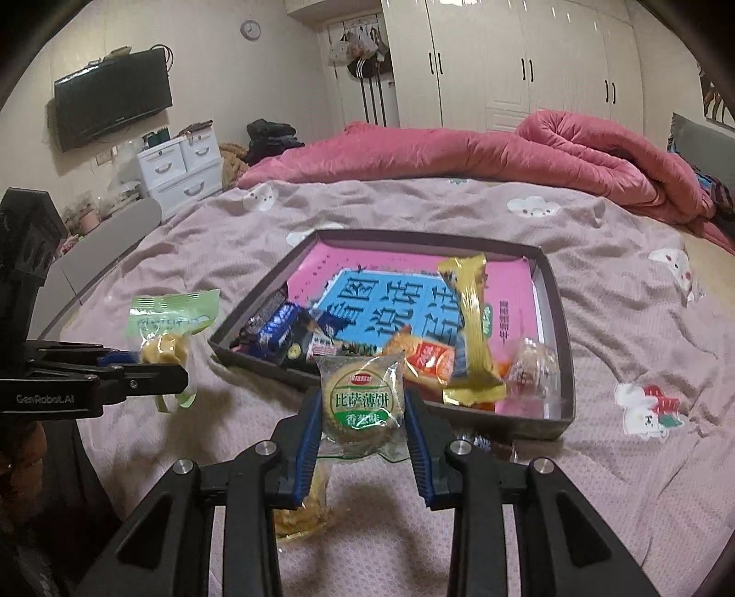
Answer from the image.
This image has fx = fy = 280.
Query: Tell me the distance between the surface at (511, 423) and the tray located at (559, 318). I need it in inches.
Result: Roughly 5 inches in a straight line.
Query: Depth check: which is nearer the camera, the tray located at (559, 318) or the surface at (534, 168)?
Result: the tray located at (559, 318)
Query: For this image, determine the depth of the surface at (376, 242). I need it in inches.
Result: Estimated at 14 inches.
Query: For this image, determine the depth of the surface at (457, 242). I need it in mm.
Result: It's 322 millimeters away.
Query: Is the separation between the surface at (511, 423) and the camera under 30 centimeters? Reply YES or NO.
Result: YES
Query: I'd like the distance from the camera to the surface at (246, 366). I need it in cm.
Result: Depth: 22 centimeters.
